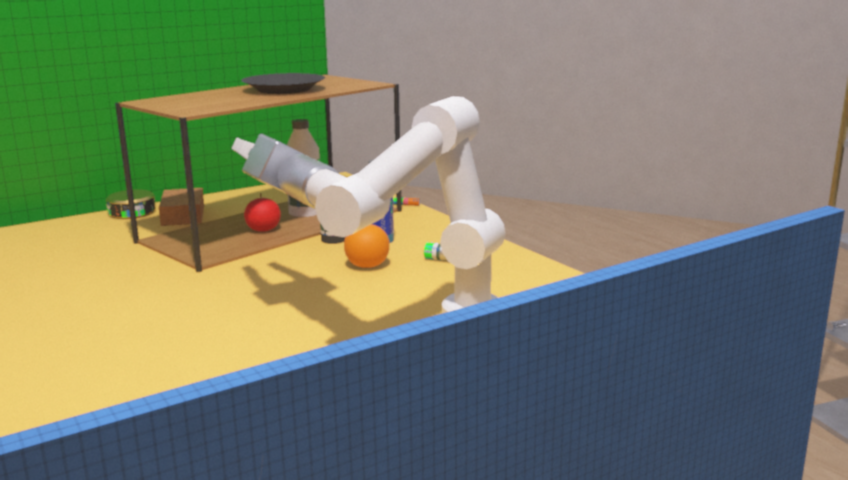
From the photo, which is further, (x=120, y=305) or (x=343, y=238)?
(x=343, y=238)

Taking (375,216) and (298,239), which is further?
(298,239)

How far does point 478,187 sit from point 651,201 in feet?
10.655

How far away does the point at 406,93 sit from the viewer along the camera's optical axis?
4.468 meters

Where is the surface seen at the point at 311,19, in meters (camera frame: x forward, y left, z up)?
(1.782, 0.242, 0.474)

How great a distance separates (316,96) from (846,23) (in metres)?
2.972

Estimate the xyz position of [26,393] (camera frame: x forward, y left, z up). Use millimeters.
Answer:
(908, 435, -168)

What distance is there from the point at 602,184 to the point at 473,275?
3.261m

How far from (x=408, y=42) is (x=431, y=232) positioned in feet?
10.266

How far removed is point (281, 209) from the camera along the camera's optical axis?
1543mm

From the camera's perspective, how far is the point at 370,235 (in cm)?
123.1

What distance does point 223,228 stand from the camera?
4.719 ft

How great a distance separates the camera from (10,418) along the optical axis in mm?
859

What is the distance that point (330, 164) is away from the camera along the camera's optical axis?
1.647 m

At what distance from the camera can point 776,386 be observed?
0.899m

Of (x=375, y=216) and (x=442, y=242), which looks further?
(x=442, y=242)

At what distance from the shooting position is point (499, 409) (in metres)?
0.672

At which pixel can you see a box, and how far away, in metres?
(179,207), 1.467 metres
